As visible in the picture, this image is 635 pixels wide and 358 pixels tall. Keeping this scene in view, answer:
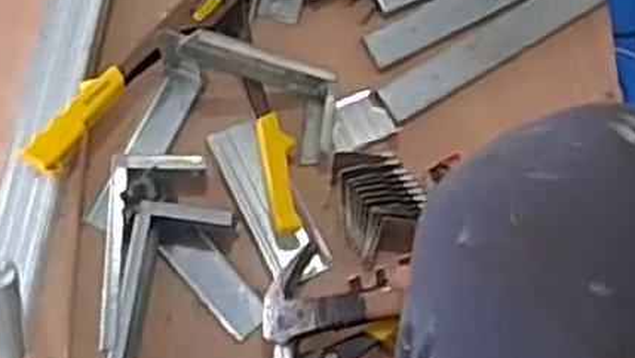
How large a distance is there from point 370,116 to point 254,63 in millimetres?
116

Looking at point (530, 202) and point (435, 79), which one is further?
point (435, 79)

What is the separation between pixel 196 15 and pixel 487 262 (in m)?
0.56

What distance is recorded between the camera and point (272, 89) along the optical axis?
0.82 m

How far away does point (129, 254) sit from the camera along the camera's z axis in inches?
29.46

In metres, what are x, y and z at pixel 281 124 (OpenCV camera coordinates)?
(-0.031, -0.047, 0.805)

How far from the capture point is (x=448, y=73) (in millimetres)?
832

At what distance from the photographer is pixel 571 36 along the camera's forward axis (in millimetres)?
846

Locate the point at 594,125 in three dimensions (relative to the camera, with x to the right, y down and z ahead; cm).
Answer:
(9.7, -1.9, 33.1)

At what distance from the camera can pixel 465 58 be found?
84.1cm

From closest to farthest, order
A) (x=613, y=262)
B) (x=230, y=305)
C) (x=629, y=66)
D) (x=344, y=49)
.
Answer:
(x=613, y=262) → (x=230, y=305) → (x=344, y=49) → (x=629, y=66)

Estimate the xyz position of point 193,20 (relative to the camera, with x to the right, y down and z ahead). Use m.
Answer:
(-0.108, -0.138, 0.815)

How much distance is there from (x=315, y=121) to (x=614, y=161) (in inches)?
20.41

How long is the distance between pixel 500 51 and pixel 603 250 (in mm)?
572

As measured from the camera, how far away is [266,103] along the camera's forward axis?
0.81 meters

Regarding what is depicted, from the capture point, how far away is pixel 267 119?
0.79m

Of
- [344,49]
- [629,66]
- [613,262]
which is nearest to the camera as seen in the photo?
[613,262]

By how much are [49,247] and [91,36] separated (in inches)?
7.36

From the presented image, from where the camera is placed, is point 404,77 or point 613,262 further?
point 404,77

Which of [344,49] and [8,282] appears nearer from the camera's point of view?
[8,282]

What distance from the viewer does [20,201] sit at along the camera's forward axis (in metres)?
0.77

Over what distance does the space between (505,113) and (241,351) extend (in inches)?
12.03

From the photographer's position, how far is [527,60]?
0.84 meters
